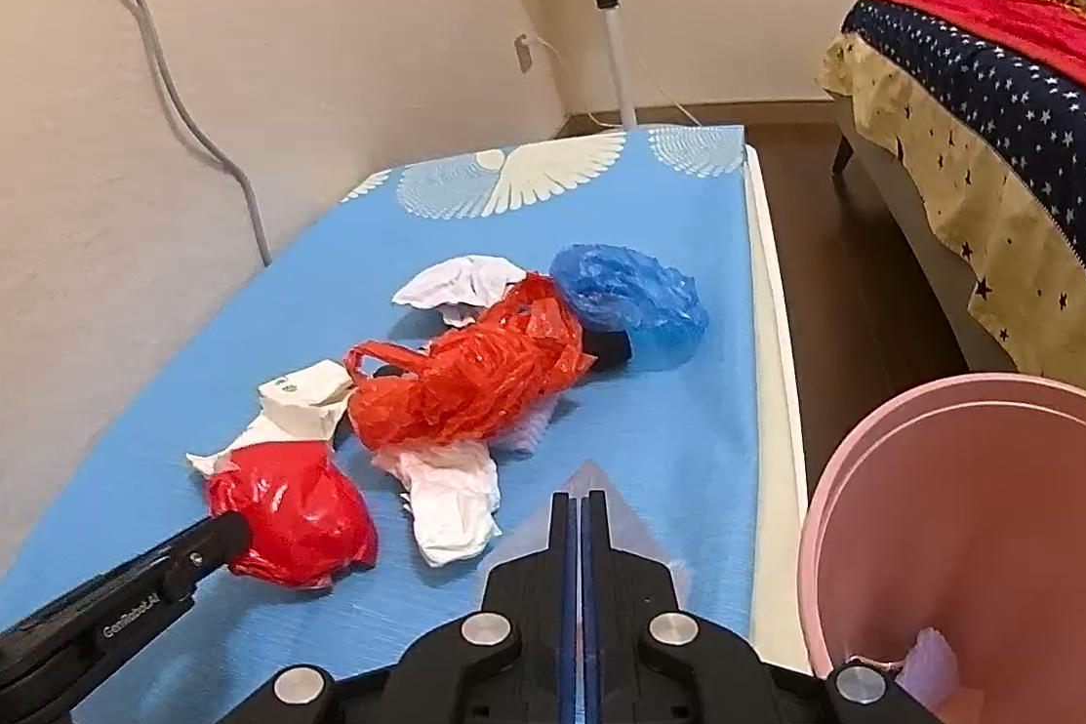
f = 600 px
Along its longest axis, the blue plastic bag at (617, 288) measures 3.7 inches.
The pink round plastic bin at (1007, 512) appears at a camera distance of 11.8 inches.
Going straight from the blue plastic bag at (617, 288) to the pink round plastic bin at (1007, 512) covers 11.2 inches.
